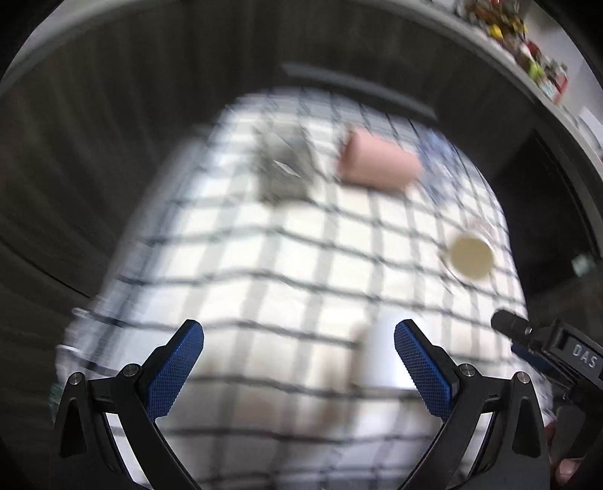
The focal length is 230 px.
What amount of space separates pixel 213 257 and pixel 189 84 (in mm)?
895

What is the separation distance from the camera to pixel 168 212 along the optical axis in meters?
0.235

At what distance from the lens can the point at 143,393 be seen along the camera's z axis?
0.173 feet

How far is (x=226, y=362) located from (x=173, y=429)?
0.299 feet

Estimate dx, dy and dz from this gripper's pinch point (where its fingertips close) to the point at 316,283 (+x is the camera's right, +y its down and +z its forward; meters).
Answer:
(0.018, -0.007, 0.099)

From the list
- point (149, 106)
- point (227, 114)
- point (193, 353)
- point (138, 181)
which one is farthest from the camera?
point (138, 181)

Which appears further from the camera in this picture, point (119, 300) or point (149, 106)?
point (149, 106)

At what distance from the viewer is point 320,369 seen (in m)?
0.194

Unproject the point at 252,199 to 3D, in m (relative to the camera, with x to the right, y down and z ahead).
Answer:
(-0.054, -0.066, 0.260)

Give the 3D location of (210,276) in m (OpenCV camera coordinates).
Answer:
(-0.087, 0.020, 0.214)

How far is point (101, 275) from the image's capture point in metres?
0.512

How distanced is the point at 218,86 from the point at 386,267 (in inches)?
35.39

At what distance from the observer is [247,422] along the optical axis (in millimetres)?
162

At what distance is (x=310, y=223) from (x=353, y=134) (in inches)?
5.03

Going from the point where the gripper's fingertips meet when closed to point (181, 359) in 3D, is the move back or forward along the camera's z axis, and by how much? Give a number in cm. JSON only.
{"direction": "back", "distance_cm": 5.1}

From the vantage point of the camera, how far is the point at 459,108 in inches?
22.15

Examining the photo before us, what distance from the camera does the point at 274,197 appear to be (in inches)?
10.07

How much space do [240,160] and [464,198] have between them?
392 millimetres

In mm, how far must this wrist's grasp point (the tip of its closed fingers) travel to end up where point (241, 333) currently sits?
91

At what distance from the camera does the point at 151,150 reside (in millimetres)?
632

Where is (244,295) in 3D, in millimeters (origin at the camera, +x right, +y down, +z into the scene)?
(-51, 37, 213)

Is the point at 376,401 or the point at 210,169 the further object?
the point at 210,169

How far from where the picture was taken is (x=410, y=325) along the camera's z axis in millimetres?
96

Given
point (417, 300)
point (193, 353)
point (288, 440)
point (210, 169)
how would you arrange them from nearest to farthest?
point (193, 353)
point (288, 440)
point (417, 300)
point (210, 169)

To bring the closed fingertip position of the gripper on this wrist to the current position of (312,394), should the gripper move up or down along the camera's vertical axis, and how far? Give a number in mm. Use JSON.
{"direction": "down", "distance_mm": 91}

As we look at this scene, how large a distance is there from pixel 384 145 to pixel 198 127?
96.7 centimetres

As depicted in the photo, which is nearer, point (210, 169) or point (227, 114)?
point (210, 169)
